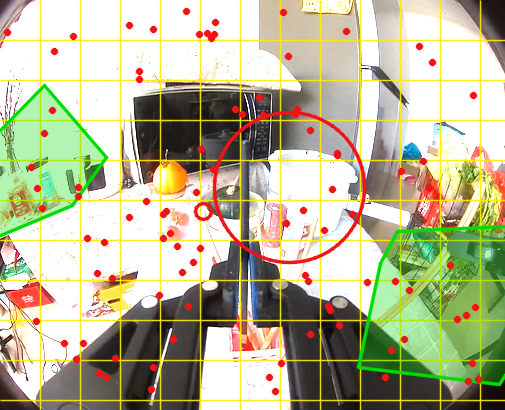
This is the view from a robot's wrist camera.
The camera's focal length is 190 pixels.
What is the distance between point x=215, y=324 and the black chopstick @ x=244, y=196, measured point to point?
Around 8.0 cm, point to point.
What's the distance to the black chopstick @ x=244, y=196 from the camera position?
It's 12.5 cm away.
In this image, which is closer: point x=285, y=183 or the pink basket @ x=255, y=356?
That's the pink basket @ x=255, y=356.
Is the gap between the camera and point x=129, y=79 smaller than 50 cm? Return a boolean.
true
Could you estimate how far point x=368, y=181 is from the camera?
Maybe 59.4 cm.
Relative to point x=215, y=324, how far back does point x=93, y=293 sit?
The gap is 34.7 cm.
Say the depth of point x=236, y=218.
I'd say 45.0 cm.
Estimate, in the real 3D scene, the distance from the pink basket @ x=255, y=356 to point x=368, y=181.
Roughly 65.4 cm in a straight line.
